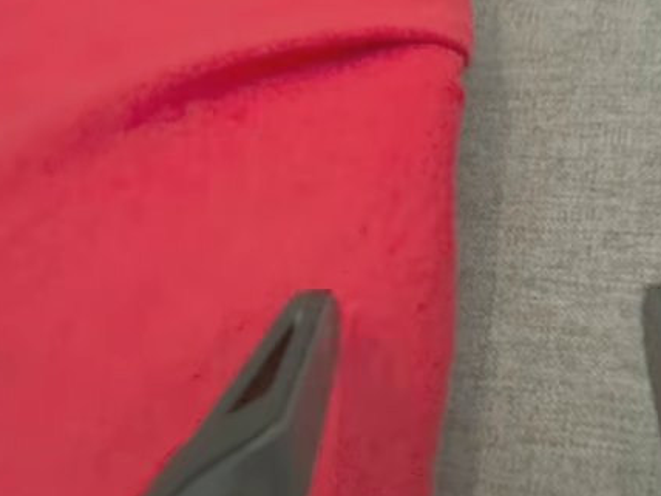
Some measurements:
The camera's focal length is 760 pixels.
From where the picture was taken, point (48, 184) is about 145 millimeters away.
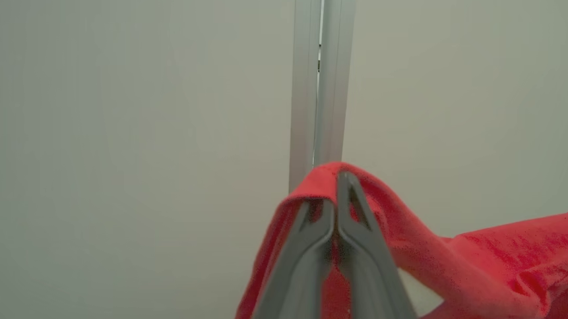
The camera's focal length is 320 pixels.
From where the picture was taken, the aluminium post at (320, 57) is about 381 millimeters away.
